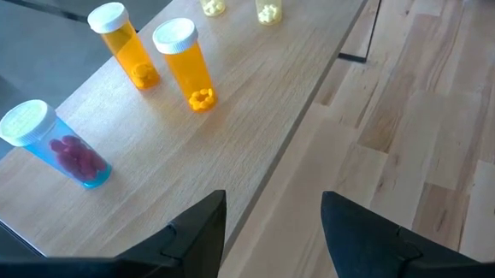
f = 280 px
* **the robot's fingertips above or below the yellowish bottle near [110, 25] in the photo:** Below
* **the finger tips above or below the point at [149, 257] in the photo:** Above
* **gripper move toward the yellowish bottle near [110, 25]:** Left by 11 centimeters, up by 8 centimeters, forward by 11 centimeters
